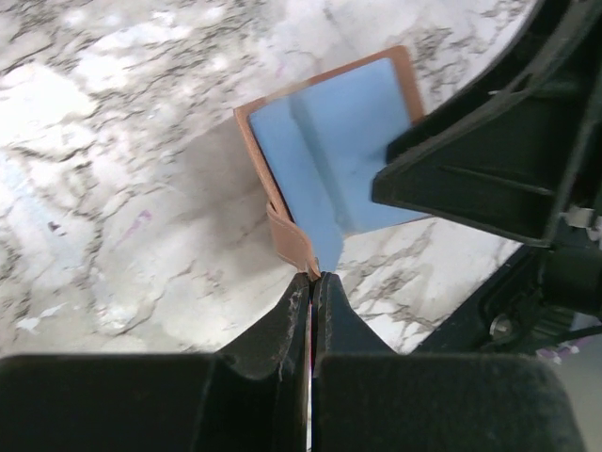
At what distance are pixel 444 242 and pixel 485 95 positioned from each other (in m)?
0.150

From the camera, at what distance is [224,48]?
226mm

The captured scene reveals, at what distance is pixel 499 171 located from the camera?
16.3 centimetres

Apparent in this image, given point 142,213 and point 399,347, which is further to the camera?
point 399,347

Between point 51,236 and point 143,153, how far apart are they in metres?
0.057

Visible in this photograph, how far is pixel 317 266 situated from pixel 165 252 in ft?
0.364

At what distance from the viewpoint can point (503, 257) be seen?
363mm

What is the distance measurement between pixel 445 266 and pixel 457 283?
2.4cm

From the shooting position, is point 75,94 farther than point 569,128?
Yes

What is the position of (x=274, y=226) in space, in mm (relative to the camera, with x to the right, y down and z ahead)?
(-11, 0, 172)

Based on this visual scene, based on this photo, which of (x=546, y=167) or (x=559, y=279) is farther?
(x=559, y=279)

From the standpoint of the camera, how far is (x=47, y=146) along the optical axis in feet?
0.637

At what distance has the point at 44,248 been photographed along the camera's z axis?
0.649ft

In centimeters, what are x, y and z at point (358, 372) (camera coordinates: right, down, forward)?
(0.5, 1.2, 3.3)

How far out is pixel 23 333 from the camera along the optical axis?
19.8 centimetres

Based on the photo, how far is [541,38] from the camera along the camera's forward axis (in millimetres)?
178

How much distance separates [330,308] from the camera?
10.4 cm

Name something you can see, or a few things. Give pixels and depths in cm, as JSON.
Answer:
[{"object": "thin brown strap", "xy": [291, 240], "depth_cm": 16.1}]
